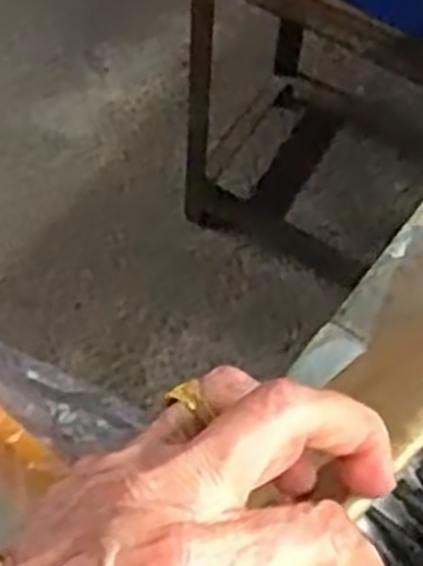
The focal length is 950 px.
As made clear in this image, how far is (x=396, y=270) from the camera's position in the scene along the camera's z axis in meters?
0.479

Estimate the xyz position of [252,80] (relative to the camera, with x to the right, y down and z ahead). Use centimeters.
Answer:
(5.5, -27.5, 128.0)

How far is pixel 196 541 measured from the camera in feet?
0.737

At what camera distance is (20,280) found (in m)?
1.195

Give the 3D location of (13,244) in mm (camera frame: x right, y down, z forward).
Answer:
(-259, -51, 1225)

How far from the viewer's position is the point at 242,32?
4.163ft

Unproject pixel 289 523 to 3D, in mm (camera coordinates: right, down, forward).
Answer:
(19, 59, 238)

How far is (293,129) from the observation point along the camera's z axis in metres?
1.323

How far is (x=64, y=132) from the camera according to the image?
51.80 inches

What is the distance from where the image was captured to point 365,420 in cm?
25.9

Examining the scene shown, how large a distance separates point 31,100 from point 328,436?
116.6cm

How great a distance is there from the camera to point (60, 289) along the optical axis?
1197 mm

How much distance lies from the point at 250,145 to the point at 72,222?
0.868ft

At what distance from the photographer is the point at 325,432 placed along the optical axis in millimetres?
251

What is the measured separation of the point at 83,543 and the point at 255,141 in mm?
1093
